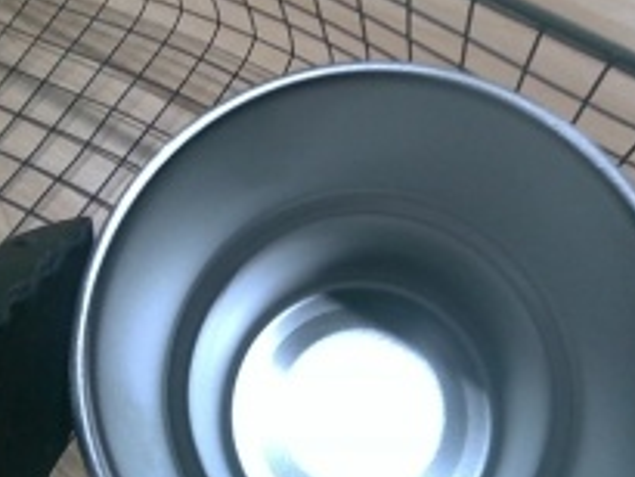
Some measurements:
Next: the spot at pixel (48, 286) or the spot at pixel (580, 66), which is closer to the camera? spot at pixel (48, 286)
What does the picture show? A close view looking down into a round, shiny metal container, with dark wire mesh and a wood-like surface behind it and a black object at the left edge.
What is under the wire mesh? A light brown, wood-like surface
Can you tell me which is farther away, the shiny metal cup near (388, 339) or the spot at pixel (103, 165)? spot at pixel (103, 165)
